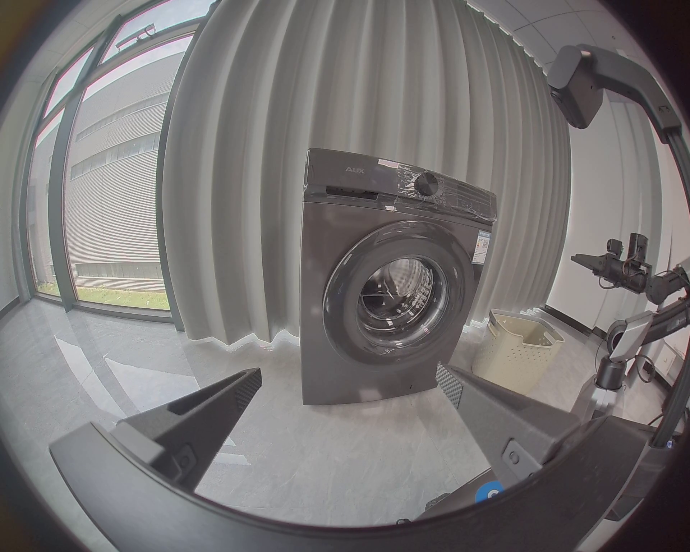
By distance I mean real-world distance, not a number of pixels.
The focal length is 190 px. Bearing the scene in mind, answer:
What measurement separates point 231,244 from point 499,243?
1.64 metres

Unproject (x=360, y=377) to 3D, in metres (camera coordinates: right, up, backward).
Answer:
(0.059, -0.361, -0.602)

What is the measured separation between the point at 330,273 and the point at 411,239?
0.760 feet

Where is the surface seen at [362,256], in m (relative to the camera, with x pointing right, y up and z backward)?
(0.047, 0.046, -0.463)

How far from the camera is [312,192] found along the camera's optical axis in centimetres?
38.8

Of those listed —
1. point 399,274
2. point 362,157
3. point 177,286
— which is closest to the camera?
point 362,157

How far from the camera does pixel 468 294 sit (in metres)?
0.56

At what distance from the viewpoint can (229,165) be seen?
63.9 cm

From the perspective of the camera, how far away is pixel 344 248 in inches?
17.56

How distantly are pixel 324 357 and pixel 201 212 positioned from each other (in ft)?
2.54

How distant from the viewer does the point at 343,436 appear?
1.718 ft

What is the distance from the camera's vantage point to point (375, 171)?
15.40 inches

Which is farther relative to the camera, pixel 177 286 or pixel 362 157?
pixel 177 286

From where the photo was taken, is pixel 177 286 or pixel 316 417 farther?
pixel 177 286

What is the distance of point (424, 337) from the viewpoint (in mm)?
595

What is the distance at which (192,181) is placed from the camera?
2.024 feet

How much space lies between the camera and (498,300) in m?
1.26

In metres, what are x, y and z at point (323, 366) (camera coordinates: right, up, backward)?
(-0.064, -0.291, -0.557)

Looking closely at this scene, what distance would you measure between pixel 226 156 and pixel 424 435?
4.418ft

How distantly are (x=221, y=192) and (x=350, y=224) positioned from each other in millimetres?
619

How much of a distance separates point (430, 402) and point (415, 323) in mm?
401

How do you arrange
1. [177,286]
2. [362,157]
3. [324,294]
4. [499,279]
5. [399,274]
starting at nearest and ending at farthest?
[362,157] → [324,294] → [399,274] → [177,286] → [499,279]

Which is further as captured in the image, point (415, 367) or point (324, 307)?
point (415, 367)
